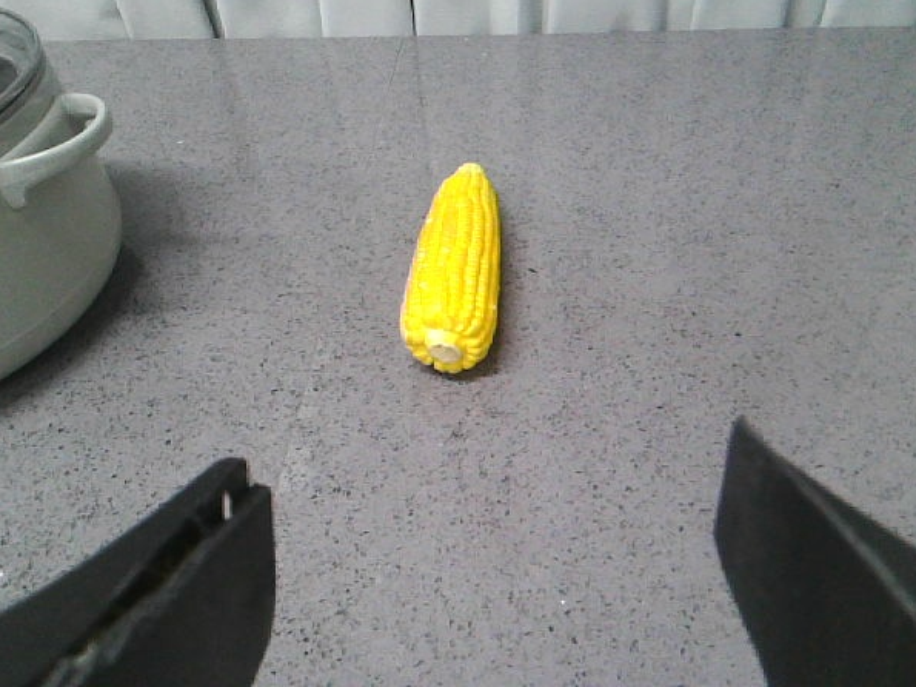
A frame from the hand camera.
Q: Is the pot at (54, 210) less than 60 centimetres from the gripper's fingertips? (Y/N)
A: Y.
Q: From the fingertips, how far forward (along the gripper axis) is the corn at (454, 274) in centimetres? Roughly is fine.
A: Roughly 29 centimetres.
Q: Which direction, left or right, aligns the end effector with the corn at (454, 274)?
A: Left.
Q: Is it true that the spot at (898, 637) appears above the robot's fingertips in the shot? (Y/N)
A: N.
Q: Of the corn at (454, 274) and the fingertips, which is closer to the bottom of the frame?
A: The fingertips.
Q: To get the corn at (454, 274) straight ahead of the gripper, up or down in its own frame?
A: Down.
